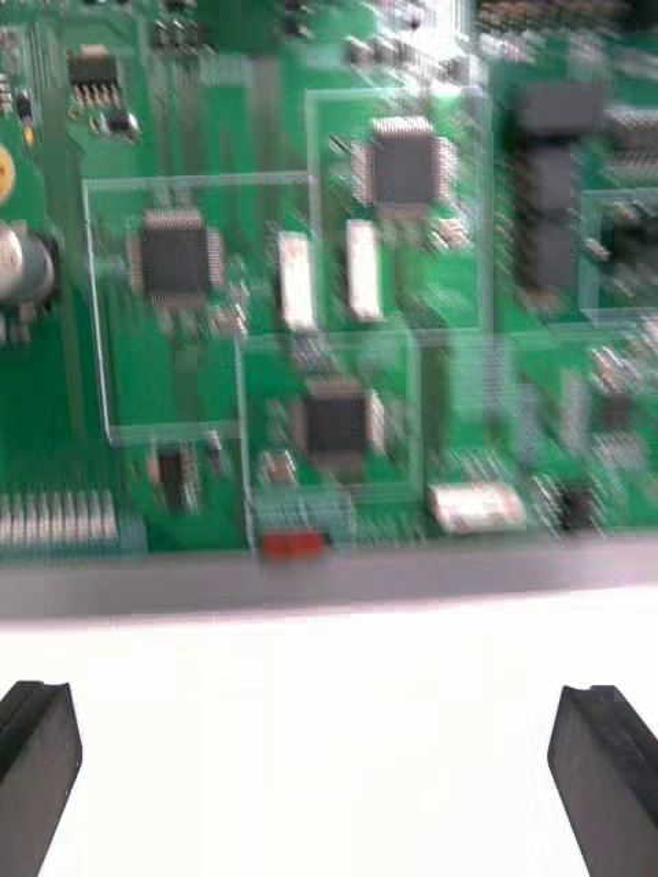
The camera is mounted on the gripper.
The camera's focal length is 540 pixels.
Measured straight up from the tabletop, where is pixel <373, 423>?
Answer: 14.7 cm
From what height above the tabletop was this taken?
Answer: 23.0 cm
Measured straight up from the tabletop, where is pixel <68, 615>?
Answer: 14.5 cm
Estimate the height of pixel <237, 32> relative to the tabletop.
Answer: 15.2 cm
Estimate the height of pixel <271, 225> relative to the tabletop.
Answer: 15.0 cm
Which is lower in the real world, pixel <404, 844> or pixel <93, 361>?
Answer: Pixel <404, 844>
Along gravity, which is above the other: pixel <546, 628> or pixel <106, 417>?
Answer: Pixel <106, 417>
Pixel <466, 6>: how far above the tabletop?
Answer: 15.3 cm
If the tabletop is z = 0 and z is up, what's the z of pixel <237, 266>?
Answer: 15.0 cm
